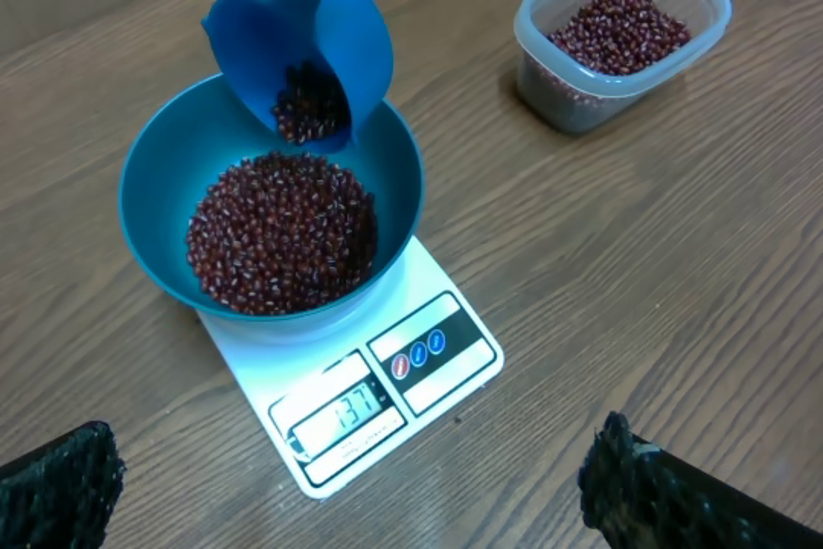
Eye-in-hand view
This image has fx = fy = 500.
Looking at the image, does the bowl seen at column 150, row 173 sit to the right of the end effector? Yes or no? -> No.
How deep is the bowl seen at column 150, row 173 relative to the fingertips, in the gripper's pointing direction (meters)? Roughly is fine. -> 0.22 meters.
